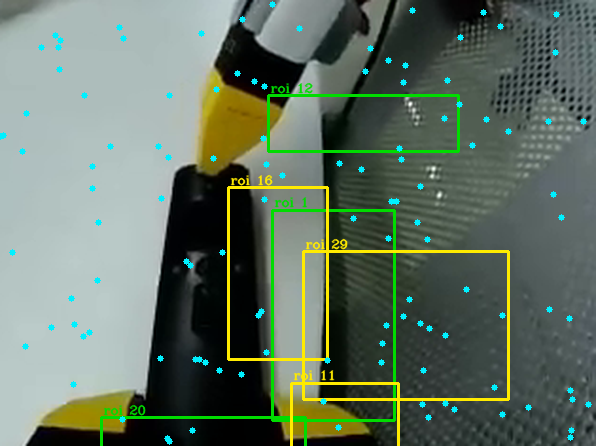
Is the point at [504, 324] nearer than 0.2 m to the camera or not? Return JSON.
{"value": true}

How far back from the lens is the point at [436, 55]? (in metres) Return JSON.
{"value_m": 0.199}

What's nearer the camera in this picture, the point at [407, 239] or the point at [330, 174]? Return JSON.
{"value": "point at [407, 239]"}

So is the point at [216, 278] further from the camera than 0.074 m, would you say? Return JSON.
{"value": true}

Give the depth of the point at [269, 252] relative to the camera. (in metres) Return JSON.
{"value_m": 0.174}

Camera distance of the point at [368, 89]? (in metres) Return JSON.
{"value_m": 0.244}

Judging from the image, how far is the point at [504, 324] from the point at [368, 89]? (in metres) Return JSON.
{"value_m": 0.171}

